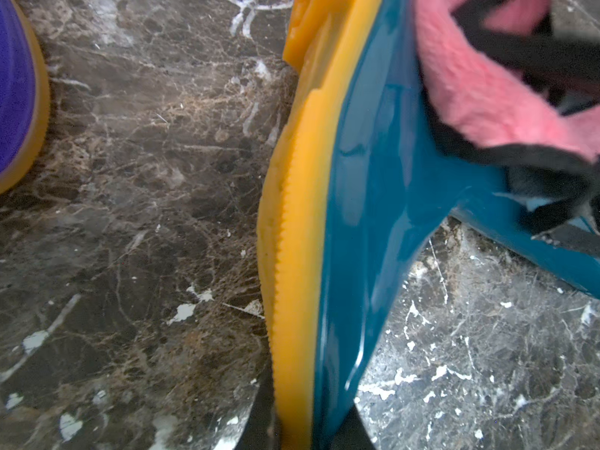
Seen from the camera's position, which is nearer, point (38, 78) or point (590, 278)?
point (38, 78)

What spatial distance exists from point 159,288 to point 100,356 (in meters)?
0.038

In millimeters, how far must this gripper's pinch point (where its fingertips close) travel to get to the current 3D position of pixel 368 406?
81

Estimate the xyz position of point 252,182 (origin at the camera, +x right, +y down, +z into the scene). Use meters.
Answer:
(-0.029, -0.025, 0.153)

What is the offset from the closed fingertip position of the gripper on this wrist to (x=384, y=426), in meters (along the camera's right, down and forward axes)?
(0.049, 0.060, 0.052)

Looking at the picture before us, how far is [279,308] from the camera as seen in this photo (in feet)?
0.208

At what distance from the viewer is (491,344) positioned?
175mm

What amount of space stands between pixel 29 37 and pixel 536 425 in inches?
14.67

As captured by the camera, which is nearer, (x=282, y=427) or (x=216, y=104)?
(x=282, y=427)

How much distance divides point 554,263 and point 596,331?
83 millimetres

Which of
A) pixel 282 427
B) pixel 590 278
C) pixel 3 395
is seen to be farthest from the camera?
pixel 590 278

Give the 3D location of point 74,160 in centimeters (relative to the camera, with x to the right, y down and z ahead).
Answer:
(-11.9, -3.2, 13.3)

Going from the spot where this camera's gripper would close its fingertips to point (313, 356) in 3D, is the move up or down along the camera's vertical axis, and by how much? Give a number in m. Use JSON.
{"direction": "up", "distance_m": 0.019}

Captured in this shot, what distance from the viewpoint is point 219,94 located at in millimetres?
158

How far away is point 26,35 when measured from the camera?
12.5 cm

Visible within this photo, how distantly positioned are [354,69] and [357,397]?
0.508ft

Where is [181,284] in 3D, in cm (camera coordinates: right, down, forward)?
(-6.3, 3.0, 13.5)

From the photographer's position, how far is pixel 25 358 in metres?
0.114

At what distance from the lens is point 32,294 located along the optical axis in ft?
0.390

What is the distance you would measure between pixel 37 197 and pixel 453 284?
249 millimetres

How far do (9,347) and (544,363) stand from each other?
319 millimetres

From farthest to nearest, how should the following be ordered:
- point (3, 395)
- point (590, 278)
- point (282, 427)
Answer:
point (590, 278), point (3, 395), point (282, 427)

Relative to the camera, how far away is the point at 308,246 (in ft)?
0.210

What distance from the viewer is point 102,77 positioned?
5.65 inches

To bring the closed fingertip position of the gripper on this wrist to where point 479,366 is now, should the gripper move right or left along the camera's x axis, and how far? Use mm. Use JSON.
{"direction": "right", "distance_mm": 120}

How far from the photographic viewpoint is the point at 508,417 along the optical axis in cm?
16.8
